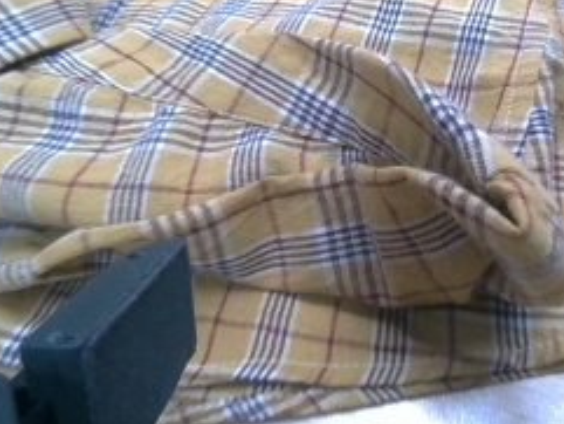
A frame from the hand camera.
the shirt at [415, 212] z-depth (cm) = 11
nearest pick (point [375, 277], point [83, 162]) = point [375, 277]
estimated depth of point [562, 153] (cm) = 16
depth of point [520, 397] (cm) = 12
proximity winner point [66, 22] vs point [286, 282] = point [286, 282]
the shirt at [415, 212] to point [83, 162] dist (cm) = 10
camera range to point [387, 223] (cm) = 12
